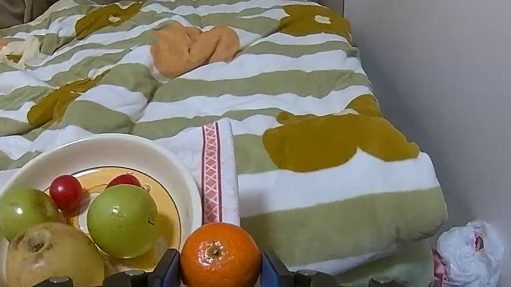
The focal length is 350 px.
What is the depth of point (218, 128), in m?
0.362
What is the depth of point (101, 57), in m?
0.832
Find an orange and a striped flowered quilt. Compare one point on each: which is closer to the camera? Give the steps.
Orange: at (219, 257), depth ≈ 12.6 cm
Striped flowered quilt: at (332, 184), depth ≈ 42.3 cm
Depths: 12.6 < 42.3
Closer: orange
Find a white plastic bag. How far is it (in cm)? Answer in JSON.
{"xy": [471, 251], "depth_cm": 49.3}
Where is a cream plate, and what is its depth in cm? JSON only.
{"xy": [96, 159], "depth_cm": 32.0}
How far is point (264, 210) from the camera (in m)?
0.439
